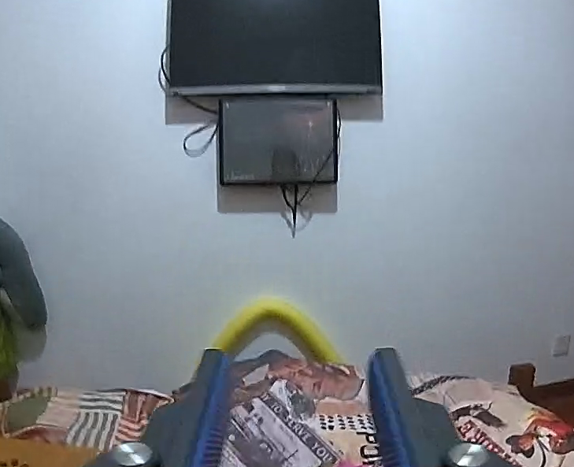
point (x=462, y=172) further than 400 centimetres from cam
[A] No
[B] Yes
[A]

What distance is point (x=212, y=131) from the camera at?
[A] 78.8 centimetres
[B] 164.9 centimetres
[B]

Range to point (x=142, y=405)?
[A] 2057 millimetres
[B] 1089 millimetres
[B]

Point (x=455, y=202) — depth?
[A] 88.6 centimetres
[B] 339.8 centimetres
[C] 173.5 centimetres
[C]

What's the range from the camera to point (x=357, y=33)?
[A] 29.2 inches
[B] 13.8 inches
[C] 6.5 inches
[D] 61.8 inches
[D]

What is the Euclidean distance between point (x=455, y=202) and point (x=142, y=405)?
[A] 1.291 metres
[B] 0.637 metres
[A]

